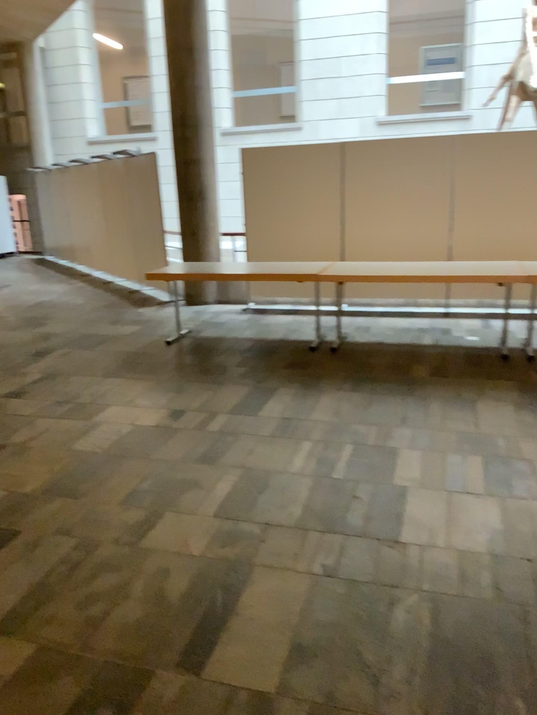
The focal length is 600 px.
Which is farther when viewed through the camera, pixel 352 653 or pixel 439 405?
pixel 439 405

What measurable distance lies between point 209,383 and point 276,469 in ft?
5.28

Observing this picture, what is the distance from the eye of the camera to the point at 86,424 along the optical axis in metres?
3.99

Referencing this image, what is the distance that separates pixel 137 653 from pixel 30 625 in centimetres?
44

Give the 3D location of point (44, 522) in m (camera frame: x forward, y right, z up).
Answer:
(2.83, -1.06, -0.79)

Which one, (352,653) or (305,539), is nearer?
(352,653)

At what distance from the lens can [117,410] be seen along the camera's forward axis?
166 inches

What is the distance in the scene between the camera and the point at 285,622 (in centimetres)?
212

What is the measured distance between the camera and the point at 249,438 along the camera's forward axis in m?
3.73

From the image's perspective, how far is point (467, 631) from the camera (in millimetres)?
2059

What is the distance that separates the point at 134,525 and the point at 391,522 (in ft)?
3.89

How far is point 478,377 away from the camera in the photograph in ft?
15.2

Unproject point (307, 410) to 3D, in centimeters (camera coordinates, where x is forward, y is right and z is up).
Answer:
(414, 26, -38)

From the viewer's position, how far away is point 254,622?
2131 millimetres

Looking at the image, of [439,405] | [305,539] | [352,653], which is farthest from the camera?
[439,405]

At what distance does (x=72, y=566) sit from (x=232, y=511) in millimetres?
762

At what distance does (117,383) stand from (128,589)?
8.66 ft

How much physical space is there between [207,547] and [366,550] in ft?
2.24

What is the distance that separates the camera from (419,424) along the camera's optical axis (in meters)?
3.80

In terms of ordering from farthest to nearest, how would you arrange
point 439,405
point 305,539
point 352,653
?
point 439,405 → point 305,539 → point 352,653

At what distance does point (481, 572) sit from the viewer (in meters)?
2.37

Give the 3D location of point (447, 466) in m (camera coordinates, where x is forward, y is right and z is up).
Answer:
(3.23, 0.96, -0.60)
